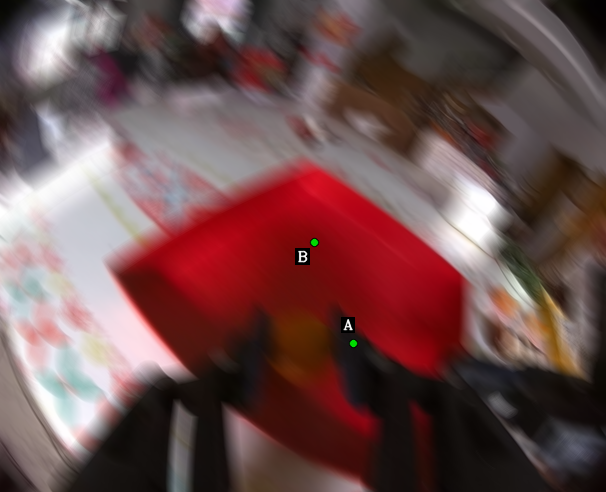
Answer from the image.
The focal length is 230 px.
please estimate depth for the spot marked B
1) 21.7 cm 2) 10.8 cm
1) 21.7 cm
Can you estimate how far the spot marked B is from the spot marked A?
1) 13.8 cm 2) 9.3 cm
1) 13.8 cm
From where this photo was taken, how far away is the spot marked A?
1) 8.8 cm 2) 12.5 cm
1) 8.8 cm
